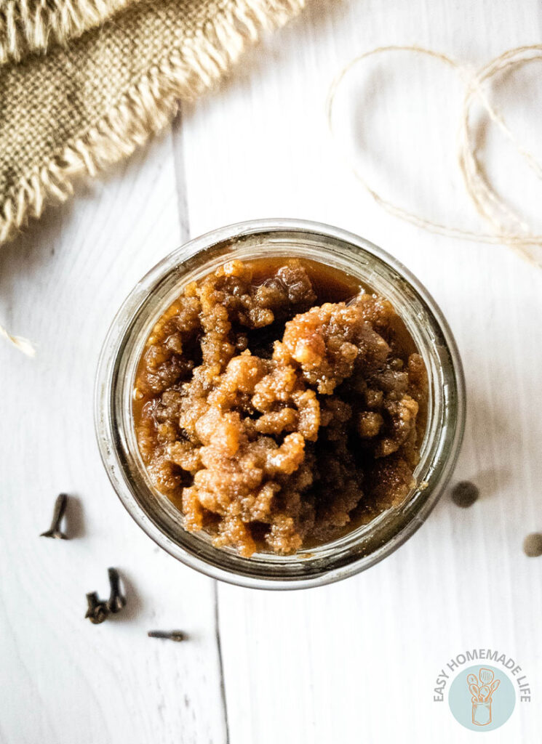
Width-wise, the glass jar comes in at 0.078 m.
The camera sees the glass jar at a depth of 0.213 m.
